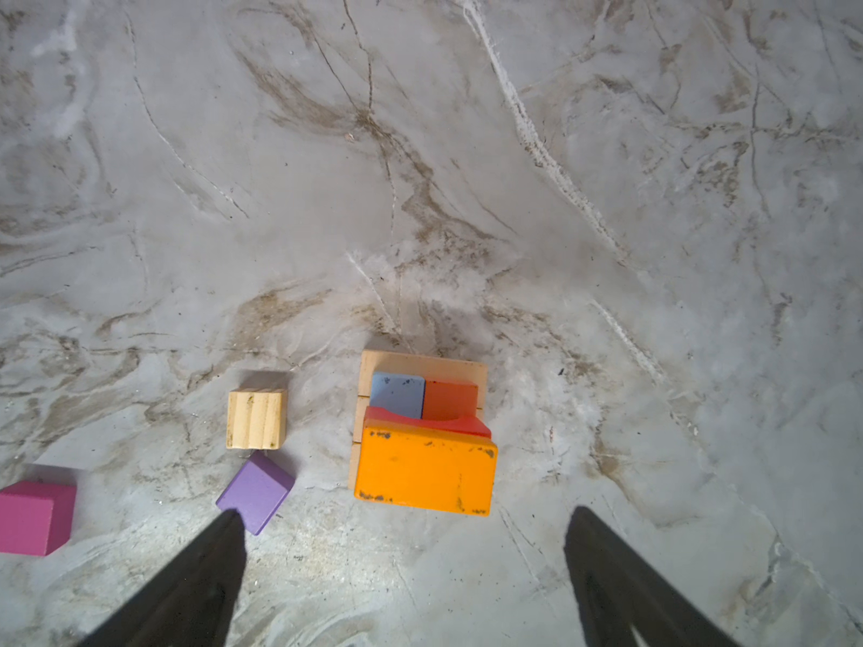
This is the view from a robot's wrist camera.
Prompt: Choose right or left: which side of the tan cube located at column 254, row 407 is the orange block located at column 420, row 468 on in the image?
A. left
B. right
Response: B

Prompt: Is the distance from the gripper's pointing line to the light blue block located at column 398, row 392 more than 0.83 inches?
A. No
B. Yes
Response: B

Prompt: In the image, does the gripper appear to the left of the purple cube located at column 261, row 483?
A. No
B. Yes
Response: A

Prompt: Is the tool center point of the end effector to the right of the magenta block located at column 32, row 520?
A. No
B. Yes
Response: B

